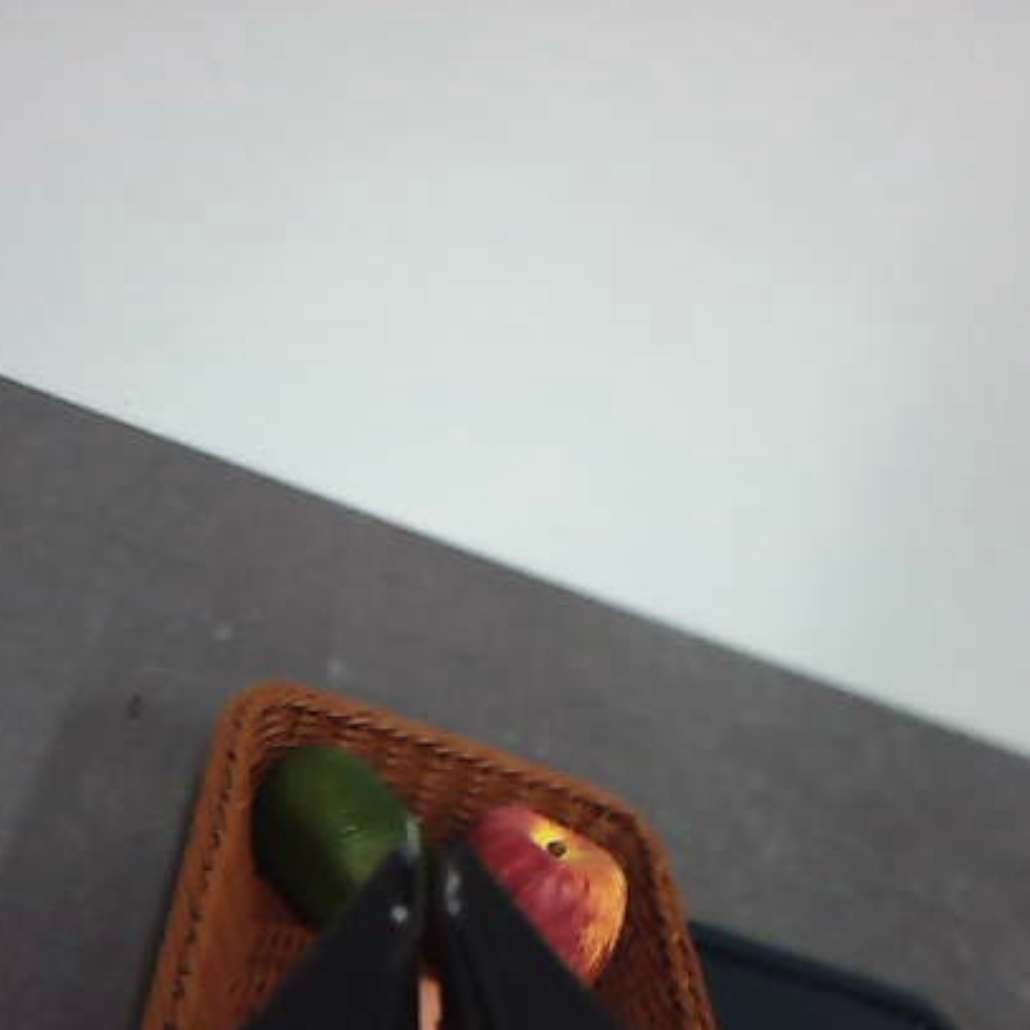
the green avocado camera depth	42.6 cm.
